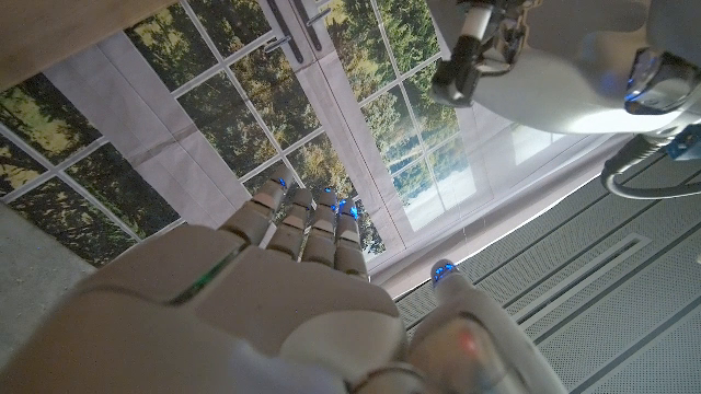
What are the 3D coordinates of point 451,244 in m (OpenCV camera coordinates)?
(0.321, 0.119, 0.811)

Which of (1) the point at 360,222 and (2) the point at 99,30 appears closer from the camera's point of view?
(2) the point at 99,30

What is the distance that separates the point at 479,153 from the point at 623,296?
1.155 m

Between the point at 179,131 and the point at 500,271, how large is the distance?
1.626 m

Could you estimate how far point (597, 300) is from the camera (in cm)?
119.5

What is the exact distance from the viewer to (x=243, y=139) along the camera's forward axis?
54.3cm

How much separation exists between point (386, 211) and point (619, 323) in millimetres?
1280

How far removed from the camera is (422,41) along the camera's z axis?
568 millimetres

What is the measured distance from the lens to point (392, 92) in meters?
0.593

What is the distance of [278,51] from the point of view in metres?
0.499

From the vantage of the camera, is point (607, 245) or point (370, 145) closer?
point (370, 145)

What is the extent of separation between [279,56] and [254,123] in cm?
13.7

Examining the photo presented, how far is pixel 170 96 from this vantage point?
1.572 ft

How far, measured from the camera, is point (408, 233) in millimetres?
761

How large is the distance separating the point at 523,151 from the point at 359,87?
55.0 centimetres

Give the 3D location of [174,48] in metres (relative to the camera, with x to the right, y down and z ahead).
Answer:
(-0.333, -0.269, 0.453)

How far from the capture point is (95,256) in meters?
0.556

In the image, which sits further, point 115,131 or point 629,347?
point 629,347

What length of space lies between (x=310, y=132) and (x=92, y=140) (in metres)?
0.417

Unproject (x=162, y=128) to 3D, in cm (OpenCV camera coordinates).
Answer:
(-38.8, -14.4, 49.5)

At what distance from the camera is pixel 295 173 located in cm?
60.3

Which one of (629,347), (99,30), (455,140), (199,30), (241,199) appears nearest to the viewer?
(99,30)

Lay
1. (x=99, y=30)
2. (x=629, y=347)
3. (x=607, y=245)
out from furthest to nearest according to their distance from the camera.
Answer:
(x=607, y=245) → (x=629, y=347) → (x=99, y=30)
